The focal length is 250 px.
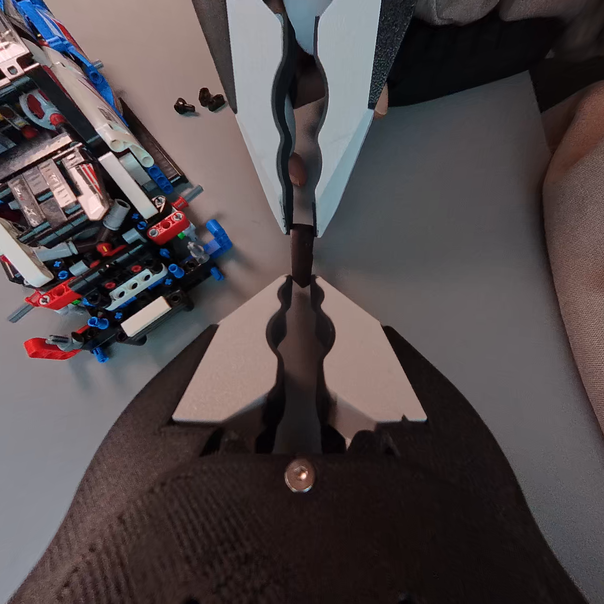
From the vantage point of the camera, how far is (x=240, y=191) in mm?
182

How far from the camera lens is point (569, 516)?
4.85 inches

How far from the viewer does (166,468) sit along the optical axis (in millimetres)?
54

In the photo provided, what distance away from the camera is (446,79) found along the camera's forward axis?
0.191 m

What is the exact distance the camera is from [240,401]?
6.8 centimetres

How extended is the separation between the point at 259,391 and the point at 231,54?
14.7 cm

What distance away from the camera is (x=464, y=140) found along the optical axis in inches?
7.45

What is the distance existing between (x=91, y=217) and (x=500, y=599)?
0.560 ft

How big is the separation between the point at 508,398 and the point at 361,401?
0.404 ft

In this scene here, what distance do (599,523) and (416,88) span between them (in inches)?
11.13

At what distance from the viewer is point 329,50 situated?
0.354 feet

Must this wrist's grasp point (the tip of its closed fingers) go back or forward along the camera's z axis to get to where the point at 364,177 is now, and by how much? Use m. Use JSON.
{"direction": "forward", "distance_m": 0.030}

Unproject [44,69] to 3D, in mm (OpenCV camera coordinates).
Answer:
(-127, -114, 125)

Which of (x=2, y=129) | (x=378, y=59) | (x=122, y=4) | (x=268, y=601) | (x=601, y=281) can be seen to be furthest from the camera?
(x=122, y=4)

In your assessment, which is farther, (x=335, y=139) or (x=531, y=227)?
(x=531, y=227)

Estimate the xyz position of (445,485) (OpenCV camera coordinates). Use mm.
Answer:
(28, 36, 49)

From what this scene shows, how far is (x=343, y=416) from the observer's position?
0.227 ft

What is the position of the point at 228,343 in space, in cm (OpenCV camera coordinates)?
(-2.5, 1.4, 8.7)

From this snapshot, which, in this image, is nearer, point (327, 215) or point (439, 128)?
point (327, 215)

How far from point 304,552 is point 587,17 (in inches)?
15.07

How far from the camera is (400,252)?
166 millimetres

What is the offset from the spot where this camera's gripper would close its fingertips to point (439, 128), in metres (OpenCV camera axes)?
(0.105, -0.118, 0.041)

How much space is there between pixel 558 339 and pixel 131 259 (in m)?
0.244

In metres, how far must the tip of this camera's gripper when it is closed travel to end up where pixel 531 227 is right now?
0.157

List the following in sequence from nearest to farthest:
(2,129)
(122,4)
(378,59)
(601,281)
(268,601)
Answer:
(268,601), (378,59), (601,281), (2,129), (122,4)

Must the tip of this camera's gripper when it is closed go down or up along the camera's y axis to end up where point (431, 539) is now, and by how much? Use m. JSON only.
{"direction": "down", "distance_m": 0.054}

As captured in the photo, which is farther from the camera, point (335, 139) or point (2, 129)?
point (2, 129)
